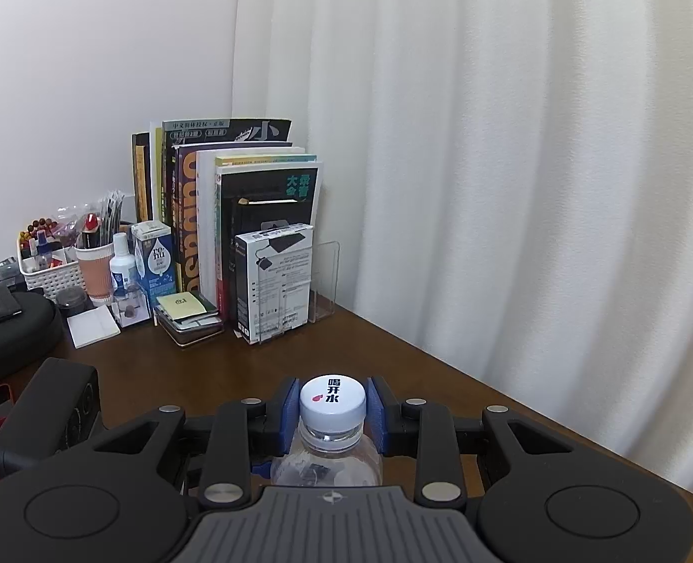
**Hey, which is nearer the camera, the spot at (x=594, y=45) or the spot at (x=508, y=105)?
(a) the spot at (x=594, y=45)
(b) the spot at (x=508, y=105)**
(a)

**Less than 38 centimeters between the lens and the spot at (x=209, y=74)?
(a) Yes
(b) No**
(b)

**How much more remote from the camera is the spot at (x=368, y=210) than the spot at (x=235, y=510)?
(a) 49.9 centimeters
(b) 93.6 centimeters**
(a)

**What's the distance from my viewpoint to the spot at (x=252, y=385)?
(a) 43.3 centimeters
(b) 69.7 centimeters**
(a)

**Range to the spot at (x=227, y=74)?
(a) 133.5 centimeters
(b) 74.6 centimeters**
(b)

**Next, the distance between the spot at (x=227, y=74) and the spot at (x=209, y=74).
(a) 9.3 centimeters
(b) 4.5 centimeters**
(b)

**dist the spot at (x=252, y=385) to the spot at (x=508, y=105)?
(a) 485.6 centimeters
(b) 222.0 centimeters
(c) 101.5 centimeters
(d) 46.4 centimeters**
(d)

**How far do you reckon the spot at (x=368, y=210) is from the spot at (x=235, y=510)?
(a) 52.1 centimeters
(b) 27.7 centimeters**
(a)

